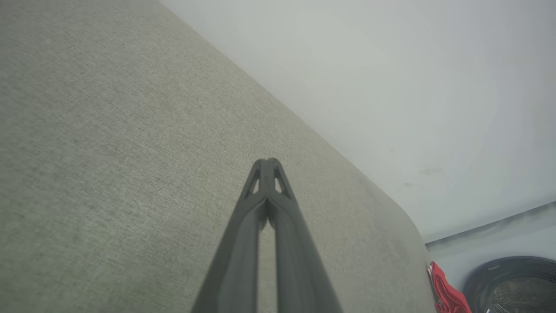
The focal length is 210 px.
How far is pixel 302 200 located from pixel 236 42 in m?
0.476

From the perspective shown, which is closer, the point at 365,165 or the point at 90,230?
the point at 90,230

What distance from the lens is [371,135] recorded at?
71.2cm

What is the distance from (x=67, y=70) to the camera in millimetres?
180

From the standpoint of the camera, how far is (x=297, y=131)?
16.57 inches

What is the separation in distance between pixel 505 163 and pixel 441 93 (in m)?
0.427

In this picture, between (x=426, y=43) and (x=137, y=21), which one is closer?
(x=137, y=21)

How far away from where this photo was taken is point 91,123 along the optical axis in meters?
0.171

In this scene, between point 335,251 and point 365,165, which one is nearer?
point 335,251

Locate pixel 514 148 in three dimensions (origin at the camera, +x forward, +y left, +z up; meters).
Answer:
(0.686, -0.817, 0.004)

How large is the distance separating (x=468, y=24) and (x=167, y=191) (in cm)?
72.9

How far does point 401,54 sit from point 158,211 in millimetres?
643

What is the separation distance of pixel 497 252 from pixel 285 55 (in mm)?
1174

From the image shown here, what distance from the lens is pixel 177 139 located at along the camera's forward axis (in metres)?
0.218

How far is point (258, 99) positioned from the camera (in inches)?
15.19

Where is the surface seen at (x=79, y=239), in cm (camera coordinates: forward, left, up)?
(13.2, 12.8, -5.8)

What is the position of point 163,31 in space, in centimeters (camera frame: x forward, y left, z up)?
(31.5, 17.1, 18.0)

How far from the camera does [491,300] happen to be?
825 mm

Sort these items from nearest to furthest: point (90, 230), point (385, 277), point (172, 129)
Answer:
point (90, 230) < point (172, 129) < point (385, 277)

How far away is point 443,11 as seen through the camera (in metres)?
0.481

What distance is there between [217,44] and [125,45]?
0.374 m

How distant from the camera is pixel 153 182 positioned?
180 mm

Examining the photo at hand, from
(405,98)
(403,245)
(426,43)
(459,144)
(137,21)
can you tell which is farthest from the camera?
(459,144)
